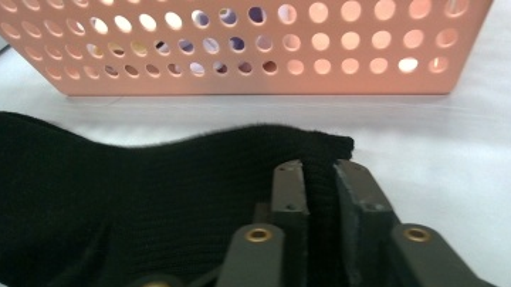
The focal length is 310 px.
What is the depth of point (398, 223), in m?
0.08
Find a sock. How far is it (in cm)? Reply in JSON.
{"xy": [114, 213], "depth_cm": 13.6}
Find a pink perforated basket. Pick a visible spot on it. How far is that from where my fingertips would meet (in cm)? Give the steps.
Where the fingertips would meet: pixel (318, 188), depth ≈ 11.2 cm
Pink perforated basket: pixel (117, 47), depth ≈ 17.7 cm
Forward = object depth - fingertip depth = 17.7 - 11.2 = 6.5 cm
Right of the fingertips ≈ -11.1 cm
Down from the fingertips ≈ -7.7 cm
Total distance = √(forward² + right² + down²) = √(6.5² + (-11.1)² + (-7.7)²) = 15.0 cm
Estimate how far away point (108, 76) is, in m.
0.20
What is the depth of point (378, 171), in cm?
15.2
